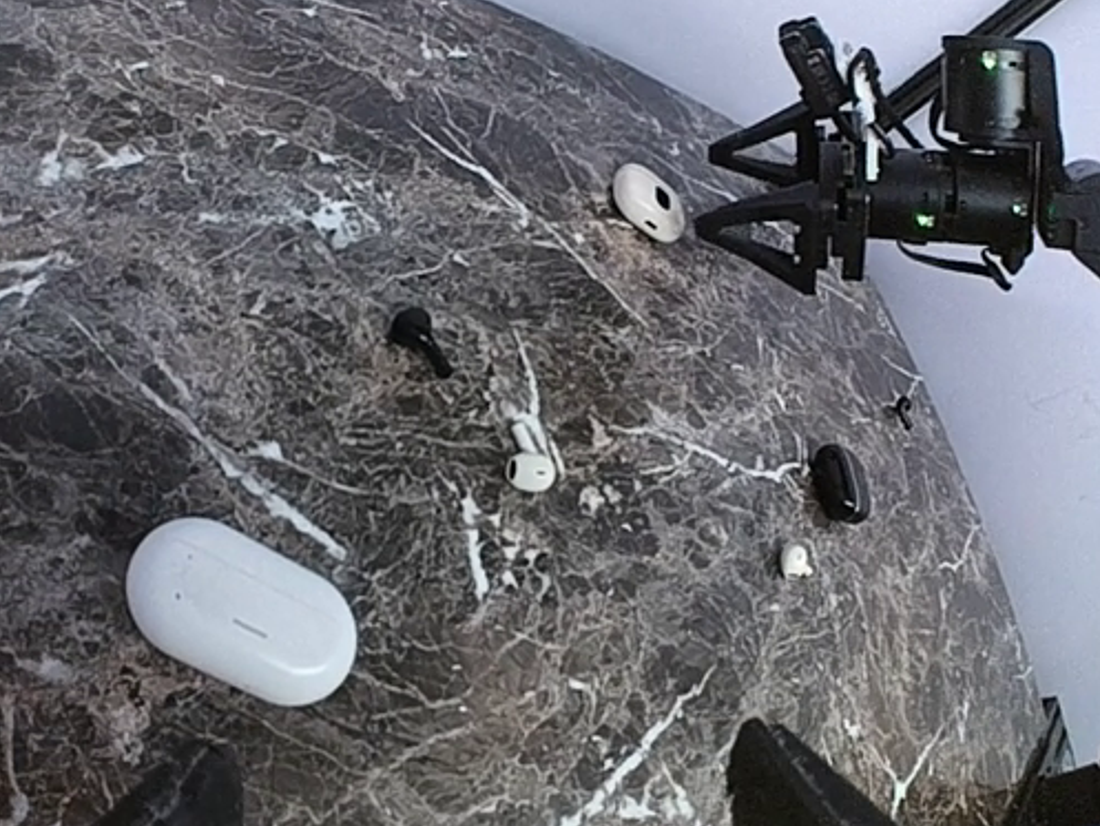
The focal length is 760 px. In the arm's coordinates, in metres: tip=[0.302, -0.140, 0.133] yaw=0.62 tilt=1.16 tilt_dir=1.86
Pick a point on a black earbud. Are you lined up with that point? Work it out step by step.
Black earbud: pixel (412, 333)
Spot straight below the gripper: (210, 801)
Gap right in the picture: about 0.048 m
Gap up in the picture: about 0.172 m
Picture right, in the arm's axes = (cos(yaw), sin(yaw)) = (cos(0.62), sin(0.62)) = (0.814, 0.581)
Picture up, in the arm's axes = (-sin(yaw), cos(yaw)) = (-0.581, 0.814)
Move = gap right * picture right + gap up * picture up = 0.048 * (0.814, 0.581) + 0.172 * (-0.581, 0.814) = (-0.061, 0.168) m
Goal = tip + move = (0.302, -0.140) + (-0.061, 0.168) = (0.241, 0.028) m
Distance to move = sqrt((-0.061)^2 + 0.168^2) = 0.179 m
Lined up (within 0.02 m)? 0.179 >= 0.02, so no
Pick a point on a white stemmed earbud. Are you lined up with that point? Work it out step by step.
White stemmed earbud: pixel (530, 472)
Spot straight below the gripper: (210, 801)
Gap right in the picture: about 0.104 m
Gap up in the picture: about 0.130 m
Picture right, in the arm's axes = (cos(yaw), sin(yaw)) = (cos(0.62), sin(0.62)) = (0.814, 0.581)
Picture up, in the arm's axes = (-sin(yaw), cos(yaw)) = (-0.581, 0.814)
Move = gap right * picture right + gap up * picture up = 0.104 * (0.814, 0.581) + 0.130 * (-0.581, 0.814) = (0.009, 0.166) m
Goal = tip + move = (0.302, -0.140) + (0.009, 0.166) = (0.311, 0.026) m
Distance to move = sqrt(0.009^2 + 0.166^2) = 0.166 m
Lined up (within 0.02 m)? 0.166 >= 0.02, so no
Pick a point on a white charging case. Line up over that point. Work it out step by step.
White charging case: pixel (220, 603)
Spot straight below the gripper: (210, 801)
Gap right in the picture: about -0.012 m
Gap up in the picture: about 0.049 m
Picture right, in the arm's axes = (cos(yaw), sin(yaw)) = (cos(0.62), sin(0.62)) = (0.814, 0.581)
Picture up, in the arm's axes = (-sin(yaw), cos(yaw)) = (-0.581, 0.814)
Move = gap right * picture right + gap up * picture up = -0.012 * (0.814, 0.581) + 0.049 * (-0.581, 0.814) = (-0.038, 0.033) m
Goal = tip + move = (0.302, -0.140) + (-0.038, 0.033) = (0.264, -0.107) m
Distance to move = sqrt((-0.038)^2 + 0.033^2) = 0.050 m
Lined up before the move (within 0.02 m)? 0.050 >= 0.02, so no
